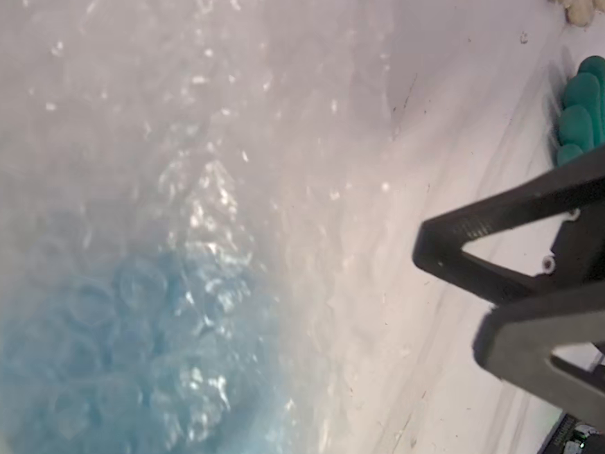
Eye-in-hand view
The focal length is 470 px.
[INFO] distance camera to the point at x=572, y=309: 5 inches
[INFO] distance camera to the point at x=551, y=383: 6 inches
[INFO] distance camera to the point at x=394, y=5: 11 inches
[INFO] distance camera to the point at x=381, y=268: 11 inches
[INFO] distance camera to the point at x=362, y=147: 10 inches
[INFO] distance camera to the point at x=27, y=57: 6 inches
